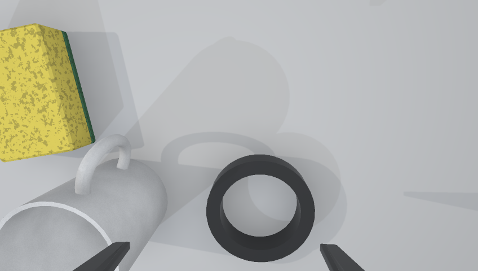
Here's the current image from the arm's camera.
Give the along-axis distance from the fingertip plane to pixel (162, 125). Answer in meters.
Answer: About 0.136 meters.
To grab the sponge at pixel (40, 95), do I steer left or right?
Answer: Left.
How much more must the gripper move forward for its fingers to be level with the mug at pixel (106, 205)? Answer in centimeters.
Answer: About 5.1 centimeters.
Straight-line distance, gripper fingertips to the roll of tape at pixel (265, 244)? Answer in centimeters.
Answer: About 14.4 centimeters.
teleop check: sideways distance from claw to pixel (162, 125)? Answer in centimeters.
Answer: Left by 7.1 centimeters.
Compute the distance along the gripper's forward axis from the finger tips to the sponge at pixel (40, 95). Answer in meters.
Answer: About 0.101 meters.
